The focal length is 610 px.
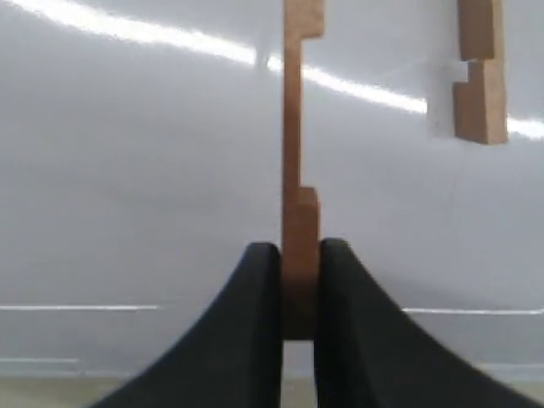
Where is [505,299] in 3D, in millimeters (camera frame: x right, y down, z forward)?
(78, 32, 208)

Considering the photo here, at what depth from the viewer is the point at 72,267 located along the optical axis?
0.195 m

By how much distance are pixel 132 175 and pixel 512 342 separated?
0.449 feet

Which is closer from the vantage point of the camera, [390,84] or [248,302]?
[248,302]

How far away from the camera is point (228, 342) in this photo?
0.264ft

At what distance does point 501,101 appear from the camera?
173 mm

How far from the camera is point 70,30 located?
0.184m

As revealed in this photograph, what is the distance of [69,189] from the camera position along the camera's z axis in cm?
19.1

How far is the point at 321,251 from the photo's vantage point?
0.112 metres

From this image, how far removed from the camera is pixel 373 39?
0.191m

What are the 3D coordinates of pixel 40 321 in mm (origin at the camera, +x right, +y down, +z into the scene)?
(-73, 37, 197)

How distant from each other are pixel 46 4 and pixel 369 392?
16.2 cm

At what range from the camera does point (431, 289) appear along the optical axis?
0.674 ft

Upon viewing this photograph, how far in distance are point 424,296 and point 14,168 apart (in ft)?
0.452

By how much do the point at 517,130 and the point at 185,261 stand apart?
11.7 cm

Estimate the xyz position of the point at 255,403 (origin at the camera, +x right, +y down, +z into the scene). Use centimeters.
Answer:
(-0.2, 2.1, 6.7)

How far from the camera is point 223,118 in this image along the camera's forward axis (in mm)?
191

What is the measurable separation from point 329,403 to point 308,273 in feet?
0.071

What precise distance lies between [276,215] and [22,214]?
0.260 feet

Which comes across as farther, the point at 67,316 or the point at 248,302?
the point at 67,316
